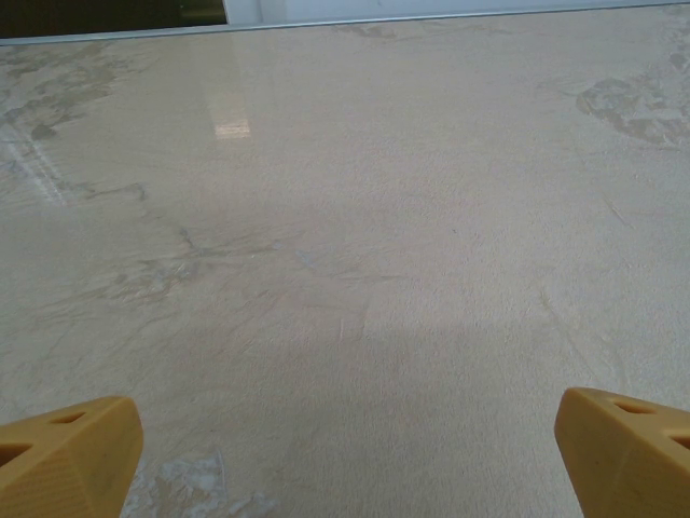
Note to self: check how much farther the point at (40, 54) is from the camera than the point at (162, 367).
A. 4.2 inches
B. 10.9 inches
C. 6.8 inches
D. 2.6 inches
C
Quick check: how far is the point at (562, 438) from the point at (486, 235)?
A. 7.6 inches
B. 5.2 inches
B
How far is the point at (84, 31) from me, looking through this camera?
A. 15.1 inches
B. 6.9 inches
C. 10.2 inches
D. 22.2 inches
A
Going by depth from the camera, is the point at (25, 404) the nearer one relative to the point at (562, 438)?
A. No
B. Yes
A
